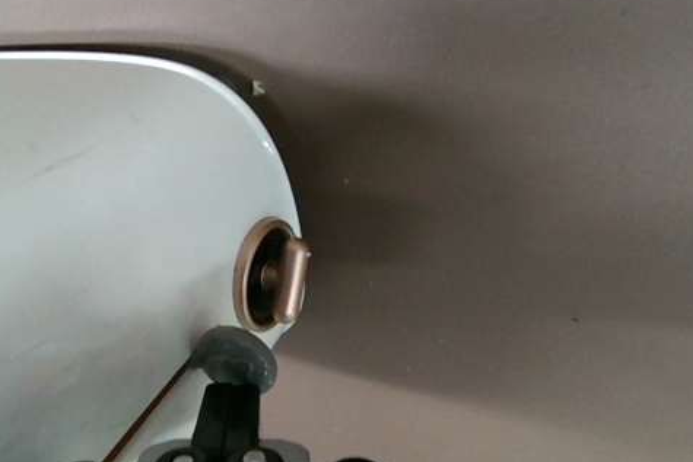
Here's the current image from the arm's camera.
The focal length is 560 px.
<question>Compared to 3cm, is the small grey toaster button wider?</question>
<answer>No.</answer>
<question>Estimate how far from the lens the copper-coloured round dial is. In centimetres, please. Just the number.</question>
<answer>19.4</answer>
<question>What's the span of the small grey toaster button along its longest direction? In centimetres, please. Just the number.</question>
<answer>2.5</answer>
